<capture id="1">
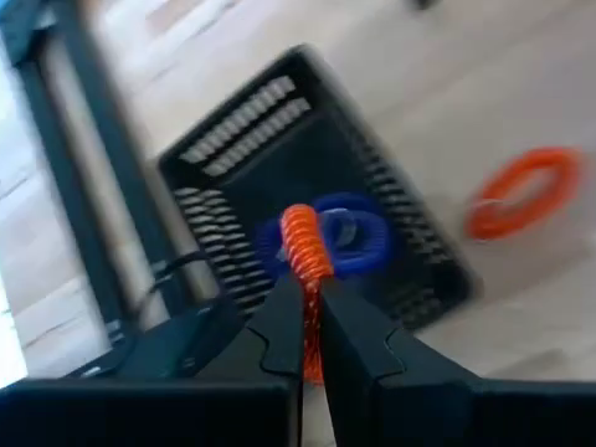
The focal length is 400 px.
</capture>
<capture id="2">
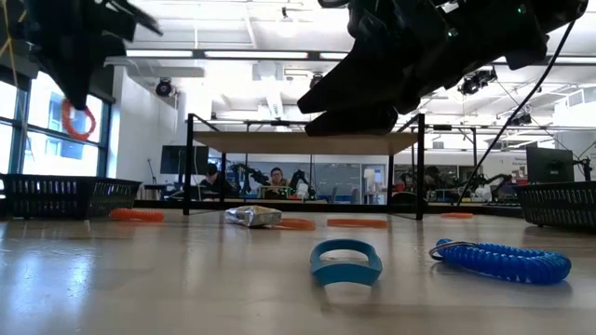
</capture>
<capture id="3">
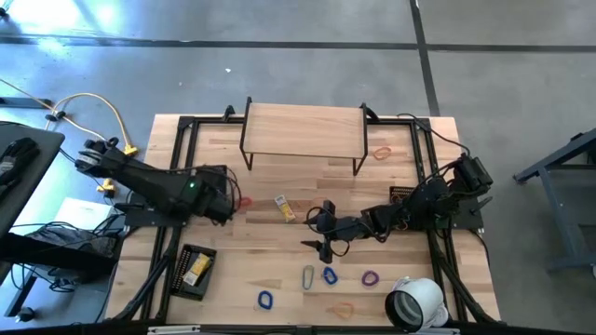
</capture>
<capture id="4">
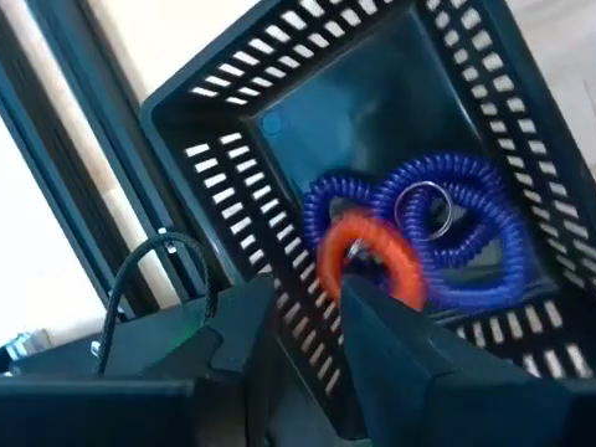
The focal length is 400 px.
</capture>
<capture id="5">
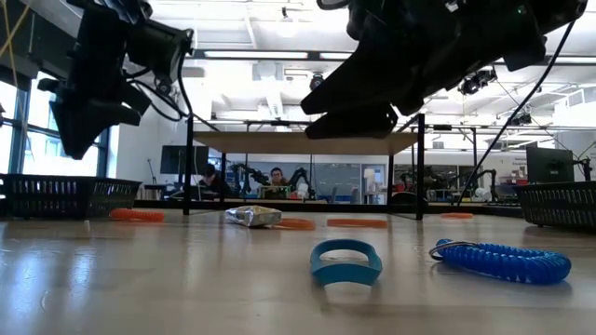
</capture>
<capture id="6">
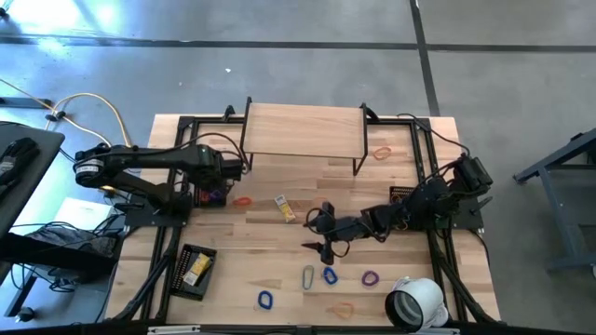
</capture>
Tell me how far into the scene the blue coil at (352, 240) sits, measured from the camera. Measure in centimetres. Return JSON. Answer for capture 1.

{"answer_cm": 24.1}

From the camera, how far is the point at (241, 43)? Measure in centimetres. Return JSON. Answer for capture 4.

{"answer_cm": 13.2}

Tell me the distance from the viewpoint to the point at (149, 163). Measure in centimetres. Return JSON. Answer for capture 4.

{"answer_cm": 19.7}

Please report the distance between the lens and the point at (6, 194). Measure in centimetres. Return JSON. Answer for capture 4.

{"answer_cm": 25.5}

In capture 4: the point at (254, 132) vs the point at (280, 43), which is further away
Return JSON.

{"answer": "point at (254, 132)"}

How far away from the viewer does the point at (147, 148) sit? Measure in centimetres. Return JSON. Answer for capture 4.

{"answer_cm": 19.7}

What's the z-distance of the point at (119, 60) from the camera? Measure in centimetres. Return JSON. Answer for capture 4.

{"answer_cm": 20.0}

